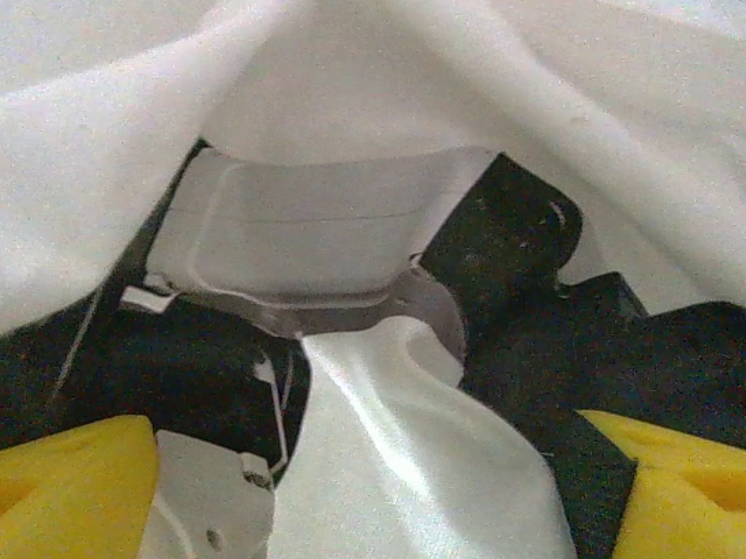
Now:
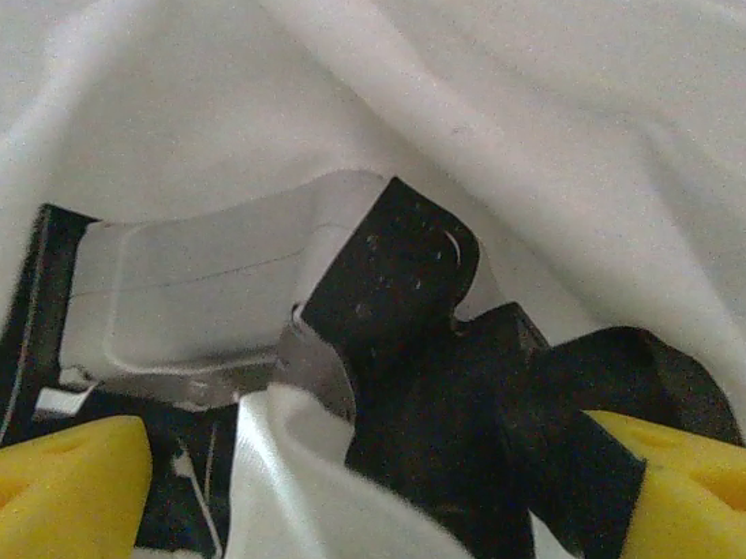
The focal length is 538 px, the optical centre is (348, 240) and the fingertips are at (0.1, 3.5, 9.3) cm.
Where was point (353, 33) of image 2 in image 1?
[475, 30]
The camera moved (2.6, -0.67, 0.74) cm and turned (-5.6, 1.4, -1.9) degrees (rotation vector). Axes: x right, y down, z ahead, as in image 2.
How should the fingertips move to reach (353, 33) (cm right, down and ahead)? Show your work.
Same point in image 1: (475, 30)
Lens distortion: small
Corrected for the turn = (475, 30) rotated by (5.6, -1.4, 1.9) degrees = (475, -27)
Shift in x = 475 - 353 = 122 px
Pixels from centre = 475 - 348 = 127 px
Depth = (focal length * move right - pixels from centre * move ahead) / shift = (538 * 2.6 - 127 * 0.74) / 122 = (1398.8 - 93.98) / 122 = 1304.82 / 122 = 10.7 cm
Right of the camera = (x - centre x) * depth / focal length = (353 - 348) * 10.7 / 538 = 0.1 cm
Down from the camera = (y - centre y) * depth / focal length = (33 - 240) * 10.7 / 538 = -4.1 cm
From the fingertips = (right, down, depth) - fingertips = (0.1, -4.1, 10.7) - (0.1, 3.5, 9.3) = (0.0, -7.6, 1.4) cm
Between the fingers? no
